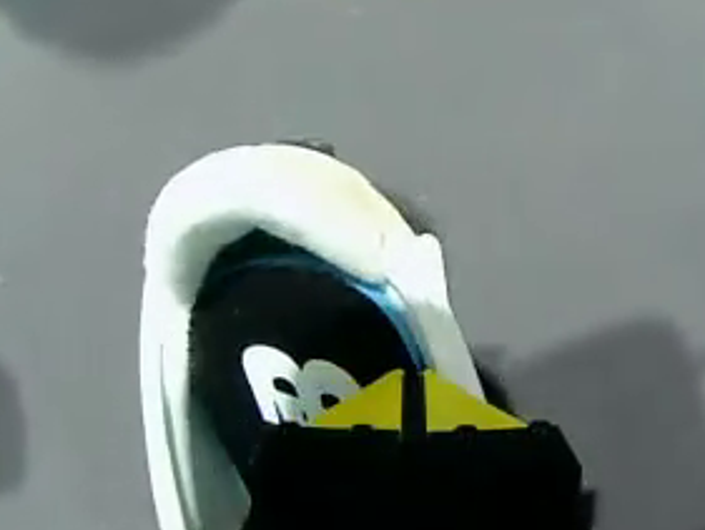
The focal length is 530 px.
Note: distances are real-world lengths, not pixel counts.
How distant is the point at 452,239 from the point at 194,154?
0.114 metres

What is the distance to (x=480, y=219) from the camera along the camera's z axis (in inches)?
8.15

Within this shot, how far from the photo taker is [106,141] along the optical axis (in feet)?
0.723

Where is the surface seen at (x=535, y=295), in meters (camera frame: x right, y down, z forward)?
(0.072, 0.013, 0.202)

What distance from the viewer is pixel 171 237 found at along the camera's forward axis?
0.328ft

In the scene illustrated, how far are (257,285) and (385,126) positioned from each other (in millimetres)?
119

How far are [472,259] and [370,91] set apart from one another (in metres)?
0.083

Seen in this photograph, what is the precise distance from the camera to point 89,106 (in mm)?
224

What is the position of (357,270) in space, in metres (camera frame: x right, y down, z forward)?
(0.001, 0.001, 0.110)

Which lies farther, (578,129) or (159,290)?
(578,129)

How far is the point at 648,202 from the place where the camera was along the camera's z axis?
204 mm

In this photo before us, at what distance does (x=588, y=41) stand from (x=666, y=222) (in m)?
0.094

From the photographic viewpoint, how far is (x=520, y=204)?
20.7cm

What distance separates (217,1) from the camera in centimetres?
22.8

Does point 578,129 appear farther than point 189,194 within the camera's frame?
Yes

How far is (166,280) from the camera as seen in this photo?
4.47 inches

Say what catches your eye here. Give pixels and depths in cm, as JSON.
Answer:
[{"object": "white sneaker", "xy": [186, 310], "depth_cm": 12.4}, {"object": "black insole", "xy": [287, 337], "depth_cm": 12.5}]

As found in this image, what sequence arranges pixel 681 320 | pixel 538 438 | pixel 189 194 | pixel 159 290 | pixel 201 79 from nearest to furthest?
pixel 538 438, pixel 189 194, pixel 159 290, pixel 681 320, pixel 201 79
